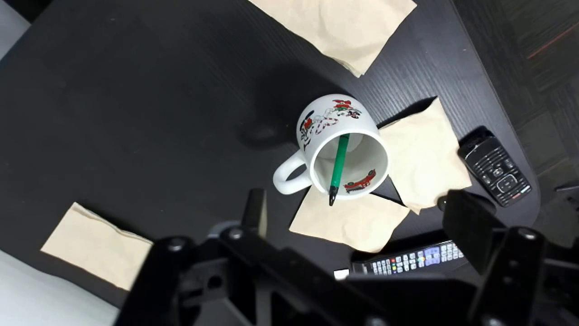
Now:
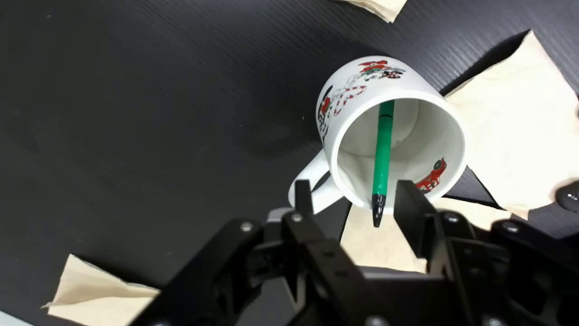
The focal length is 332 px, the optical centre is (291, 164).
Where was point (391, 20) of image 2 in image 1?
[358, 76]
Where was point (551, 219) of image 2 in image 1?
[432, 216]
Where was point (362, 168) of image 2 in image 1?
[322, 167]
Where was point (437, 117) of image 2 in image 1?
[375, 145]
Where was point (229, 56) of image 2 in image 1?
[244, 75]
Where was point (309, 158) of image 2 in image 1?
[287, 155]
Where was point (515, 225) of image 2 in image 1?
on the gripper
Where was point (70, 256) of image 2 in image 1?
[74, 204]
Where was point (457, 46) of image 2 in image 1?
[394, 98]
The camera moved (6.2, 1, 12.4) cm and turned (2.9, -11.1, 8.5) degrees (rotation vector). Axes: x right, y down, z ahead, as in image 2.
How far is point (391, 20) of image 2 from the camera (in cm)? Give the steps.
Match in image 1: (358, 76)
Lens distortion: small
Without the rotation = (358, 76) rotated by (-2.9, 11.1, -8.5) degrees = (413, 75)
Parallax in y = 75 − 20 = 55 px
Pixels from centre = 75 − 164 = -89 px
Depth = (focal length × move down − pixels from centre × move ahead) ÷ parallax = (332 × 1 − (-89) × 12.4) ÷ 55 = (332 − (-1103.6)) ÷ 55 = 1435.6 ÷ 55 = 26.1 cm
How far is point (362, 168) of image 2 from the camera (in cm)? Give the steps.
Match in image 1: (322, 167)
Lens distortion: small
Without the rotation = (322, 167) rotated by (-2.9, 11.1, -8.5) degrees = (390, 175)
Parallax in x = 390 − 362 = 28 px
Pixels from centre = 390 − 291 = 99 px
Depth = (focal length × move right − pixels from centre × move ahead) ÷ parallax = (332 × 6.2 − 99 × 12.4) ÷ 28 = (2058.4 − 1227.6) ÷ 28 = 830.8 ÷ 28 = 29.7 cm
